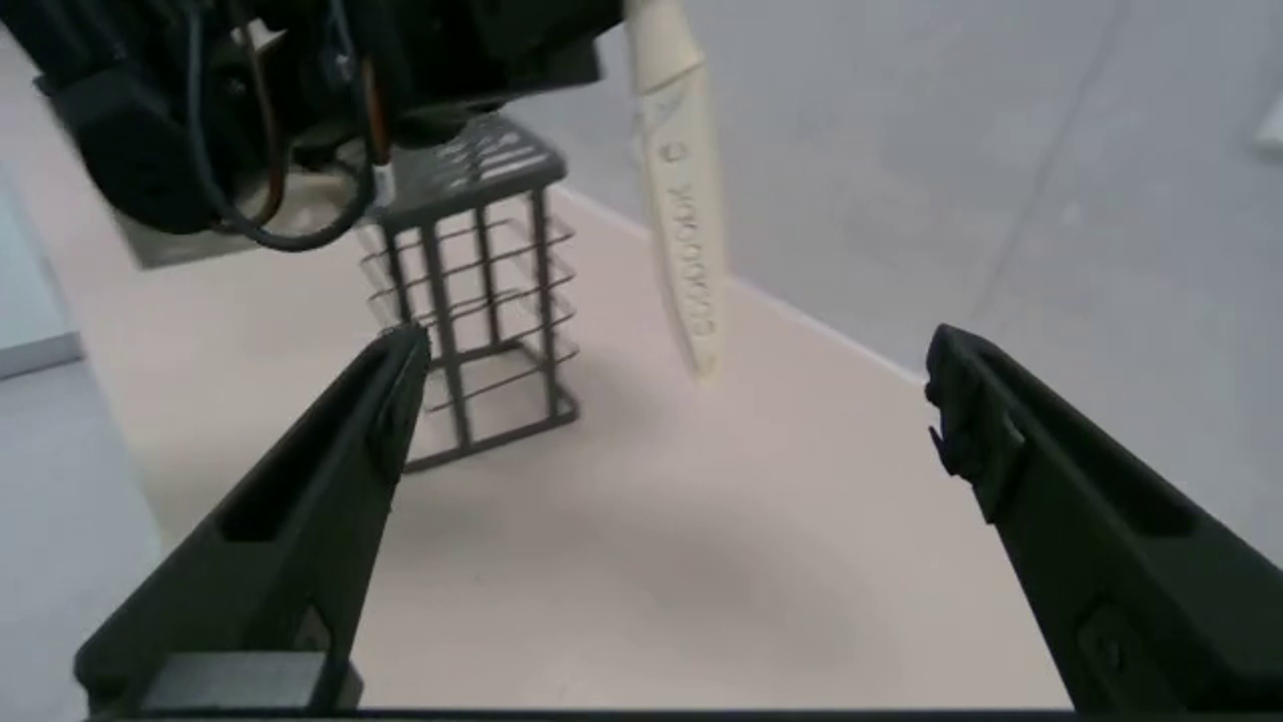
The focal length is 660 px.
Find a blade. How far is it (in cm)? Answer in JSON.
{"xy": [682, 221], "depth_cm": 22.0}
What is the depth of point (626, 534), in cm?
45.7
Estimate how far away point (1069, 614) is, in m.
0.082
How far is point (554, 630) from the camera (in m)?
0.394
